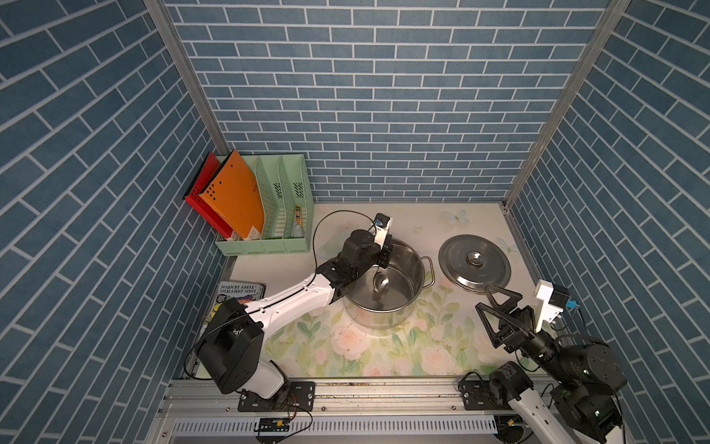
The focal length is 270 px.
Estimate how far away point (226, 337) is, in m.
0.467
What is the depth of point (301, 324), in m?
0.879
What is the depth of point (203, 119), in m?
0.927
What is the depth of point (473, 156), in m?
1.084
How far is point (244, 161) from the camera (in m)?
1.026
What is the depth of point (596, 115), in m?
0.797
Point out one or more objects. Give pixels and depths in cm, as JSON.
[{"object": "steel pot lid", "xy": [474, 264], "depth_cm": 100.8}, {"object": "aluminium mounting rail", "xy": [425, 412], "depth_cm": 73.3}, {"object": "red folder", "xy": [192, 197], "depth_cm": 84.0}, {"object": "green file organizer", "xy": [285, 187], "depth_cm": 111.4}, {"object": "orange folder", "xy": [235, 192], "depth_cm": 102.6}]
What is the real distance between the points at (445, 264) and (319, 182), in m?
0.623
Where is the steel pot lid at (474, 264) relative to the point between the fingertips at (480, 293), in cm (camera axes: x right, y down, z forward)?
16.4, 0.3, 45.4
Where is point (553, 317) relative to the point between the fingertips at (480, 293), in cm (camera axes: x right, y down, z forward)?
11.2, 3.1, -5.3
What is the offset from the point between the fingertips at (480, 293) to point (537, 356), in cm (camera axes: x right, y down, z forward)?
8.4, 10.3, -5.1
